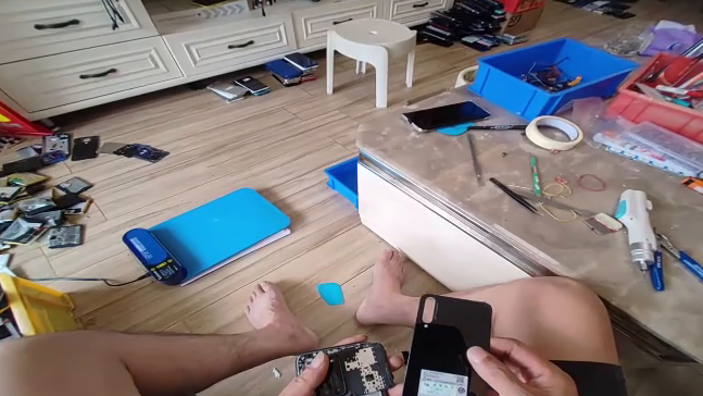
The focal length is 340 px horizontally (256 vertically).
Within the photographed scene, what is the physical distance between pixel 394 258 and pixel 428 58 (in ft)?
4.762

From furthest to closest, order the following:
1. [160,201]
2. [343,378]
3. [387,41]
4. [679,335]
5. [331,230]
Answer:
[387,41], [160,201], [331,230], [679,335], [343,378]

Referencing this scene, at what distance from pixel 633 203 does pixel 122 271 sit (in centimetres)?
109.5

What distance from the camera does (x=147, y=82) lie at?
1.311m

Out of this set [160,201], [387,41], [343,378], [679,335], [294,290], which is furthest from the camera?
[387,41]

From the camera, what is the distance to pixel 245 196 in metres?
1.043

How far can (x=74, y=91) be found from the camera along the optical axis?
1.212 meters

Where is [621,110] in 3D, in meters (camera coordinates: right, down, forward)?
(0.524, -0.223, 0.622)

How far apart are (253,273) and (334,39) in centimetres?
106.3

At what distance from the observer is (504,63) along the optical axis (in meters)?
0.717

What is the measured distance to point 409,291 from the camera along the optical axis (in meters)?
0.784

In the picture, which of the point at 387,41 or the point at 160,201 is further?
the point at 387,41

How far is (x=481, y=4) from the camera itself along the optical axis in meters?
1.735

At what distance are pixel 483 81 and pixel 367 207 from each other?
42.8 cm

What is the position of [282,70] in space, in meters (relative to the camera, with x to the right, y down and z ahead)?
(-0.282, -0.703, 1.488)

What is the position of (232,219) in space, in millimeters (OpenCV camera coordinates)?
(-326, 83, 973)

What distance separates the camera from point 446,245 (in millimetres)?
603

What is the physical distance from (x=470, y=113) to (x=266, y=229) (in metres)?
0.648

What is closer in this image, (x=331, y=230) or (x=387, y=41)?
(x=331, y=230)

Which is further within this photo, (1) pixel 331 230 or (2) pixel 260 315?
(1) pixel 331 230

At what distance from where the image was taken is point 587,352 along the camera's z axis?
30.9 centimetres

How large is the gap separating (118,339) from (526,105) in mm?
791

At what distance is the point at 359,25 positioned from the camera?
4.109 feet
